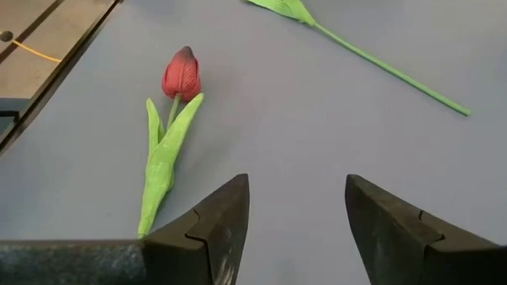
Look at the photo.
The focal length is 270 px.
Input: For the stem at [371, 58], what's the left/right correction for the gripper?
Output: Right 0.092m
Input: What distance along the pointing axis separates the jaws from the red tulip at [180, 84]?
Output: Approx. 0.139m
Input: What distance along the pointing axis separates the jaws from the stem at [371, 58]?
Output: Approx. 0.201m
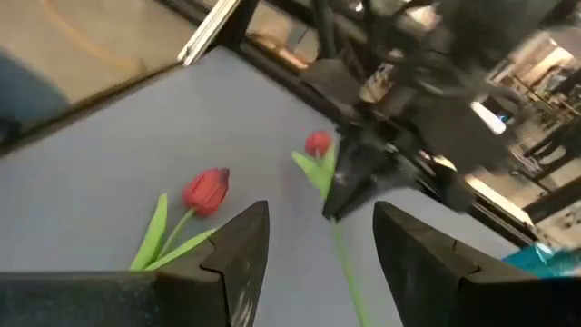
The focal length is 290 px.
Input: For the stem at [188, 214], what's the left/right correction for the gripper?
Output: Left 0.107m
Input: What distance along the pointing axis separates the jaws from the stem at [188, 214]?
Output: Approx. 0.136m
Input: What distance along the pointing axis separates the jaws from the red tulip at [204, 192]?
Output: Approx. 0.134m
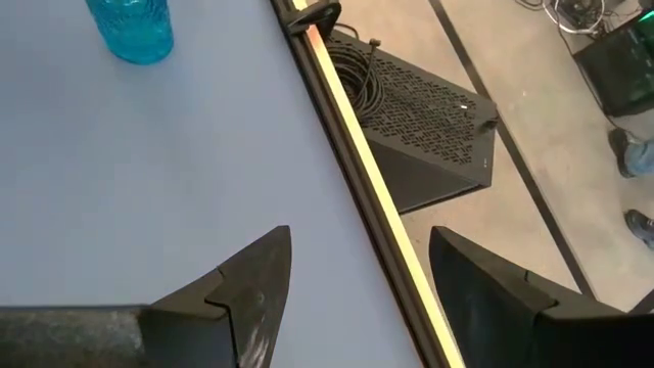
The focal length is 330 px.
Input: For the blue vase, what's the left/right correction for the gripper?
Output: Left 0.179m
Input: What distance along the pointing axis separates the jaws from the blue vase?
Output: Approx. 0.211m
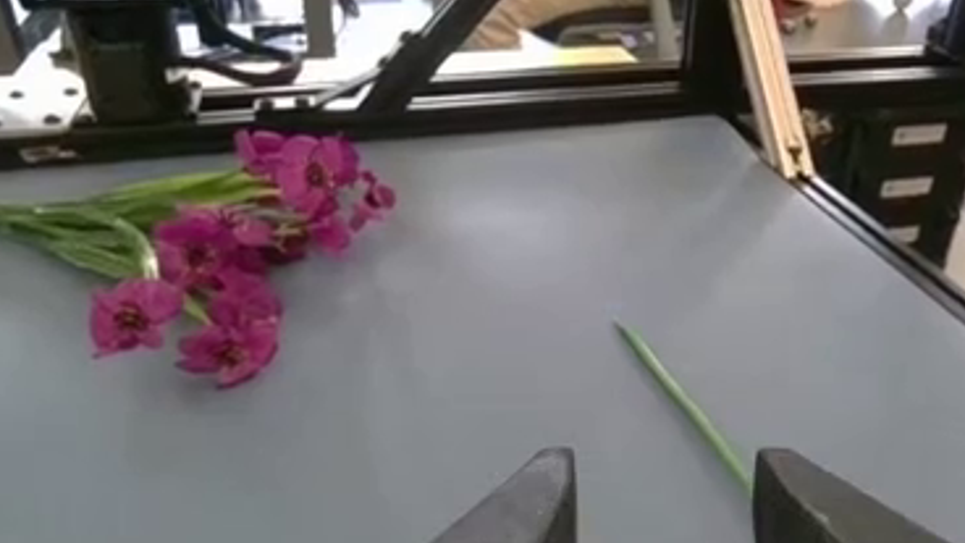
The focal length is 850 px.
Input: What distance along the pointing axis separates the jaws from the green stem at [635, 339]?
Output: Approx. 0.232m
